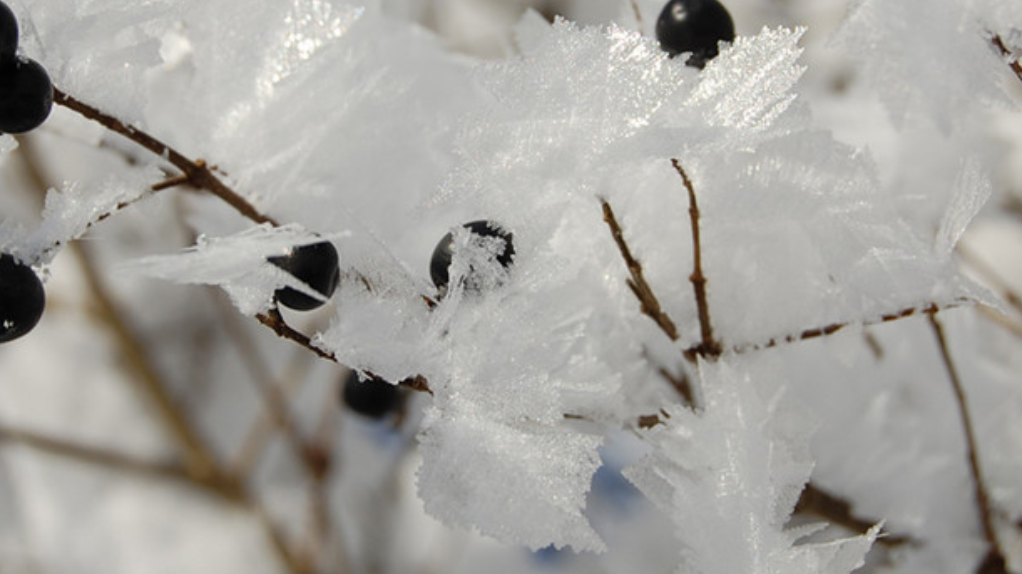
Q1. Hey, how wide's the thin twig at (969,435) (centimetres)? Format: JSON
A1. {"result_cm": 0.1}

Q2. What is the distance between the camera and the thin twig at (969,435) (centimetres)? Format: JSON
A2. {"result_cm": 11.4}

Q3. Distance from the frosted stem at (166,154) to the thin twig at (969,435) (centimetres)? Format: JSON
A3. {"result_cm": 7.8}

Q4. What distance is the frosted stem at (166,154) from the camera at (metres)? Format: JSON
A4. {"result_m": 0.101}

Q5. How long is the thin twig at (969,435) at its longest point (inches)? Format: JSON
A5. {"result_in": 0.9}

